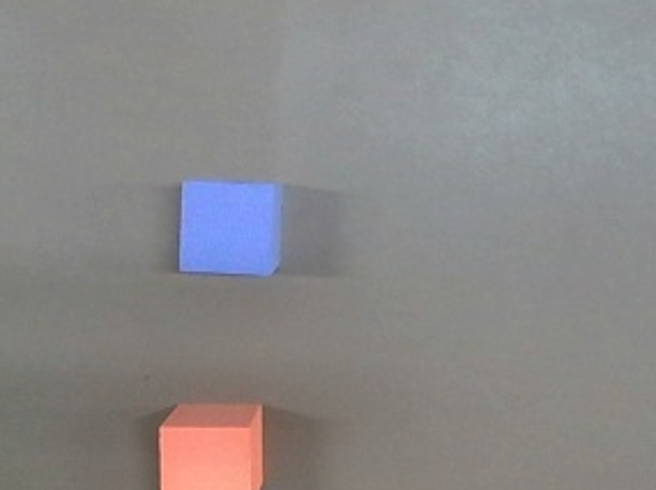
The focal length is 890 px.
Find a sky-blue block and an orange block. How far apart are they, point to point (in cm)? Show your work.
Sky-blue block: pixel (231, 217), depth ~ 58.2 cm
Orange block: pixel (210, 447), depth ~ 60.1 cm
Offset in the image plane ~ 15.5 cm
Depth offset = 60.1 - 58.2 = 1.9 cm
Total distance = sqrt(offset in the image plane**2 + depth offset**2) = sqrt(15.5**2 + 1.9**2) = 15.6 cm
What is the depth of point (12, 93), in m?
0.64
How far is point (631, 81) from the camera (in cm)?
62.7
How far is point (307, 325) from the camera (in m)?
0.65
